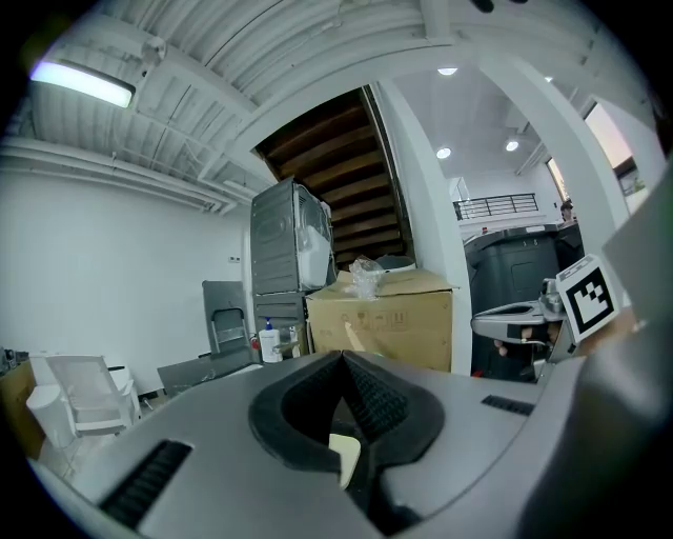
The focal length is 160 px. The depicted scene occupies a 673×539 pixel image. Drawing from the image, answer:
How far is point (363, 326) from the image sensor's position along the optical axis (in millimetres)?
513

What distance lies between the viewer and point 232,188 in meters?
1.77

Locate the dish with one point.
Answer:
[344,458]

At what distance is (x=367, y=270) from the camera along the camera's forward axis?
2.261 feet

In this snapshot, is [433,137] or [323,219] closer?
[323,219]

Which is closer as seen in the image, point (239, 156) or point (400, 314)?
point (400, 314)

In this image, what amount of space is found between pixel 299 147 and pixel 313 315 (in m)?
1.75

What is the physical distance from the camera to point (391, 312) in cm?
47.1

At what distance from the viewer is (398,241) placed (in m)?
2.17

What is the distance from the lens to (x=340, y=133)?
1302 millimetres

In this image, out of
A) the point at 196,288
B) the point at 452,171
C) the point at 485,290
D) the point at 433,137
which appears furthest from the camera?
the point at 452,171

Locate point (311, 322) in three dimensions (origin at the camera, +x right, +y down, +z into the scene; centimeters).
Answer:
(-10.7, 20.8, 61.3)

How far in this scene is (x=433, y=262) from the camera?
0.85 m

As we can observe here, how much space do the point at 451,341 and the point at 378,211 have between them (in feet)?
5.75

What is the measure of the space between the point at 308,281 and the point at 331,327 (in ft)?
1.62

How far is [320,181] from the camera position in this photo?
65.14 inches

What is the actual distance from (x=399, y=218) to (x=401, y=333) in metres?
1.68

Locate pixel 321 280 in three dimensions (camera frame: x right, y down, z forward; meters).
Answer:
(-0.123, 0.071, 1.117)
